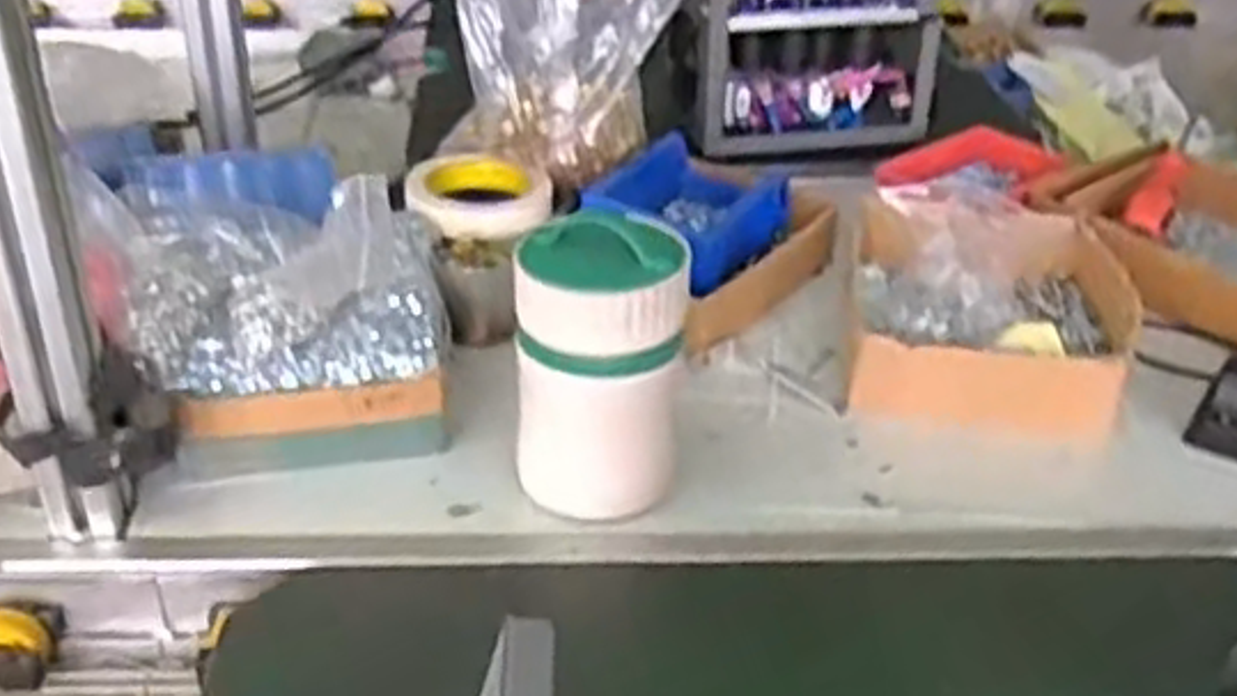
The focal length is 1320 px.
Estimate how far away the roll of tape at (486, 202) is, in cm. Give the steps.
Edge pixels: (404, 197), (552, 197)
True size ≈ 11.1 cm
Size in the image = 552 - 404 = 148 px
Distance from the camera = focal length × true size / size in the image = 1320 × 11.1 / 148 = 99.0 cm
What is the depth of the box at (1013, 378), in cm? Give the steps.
Edge pixels: (852, 315), (1144, 315)
True size ≈ 20.8 cm
Size in the image = 1144 - 852 = 292 px
Distance from the camera = focal length × true size / size in the image = 1320 × 20.8 / 292 = 94.0 cm
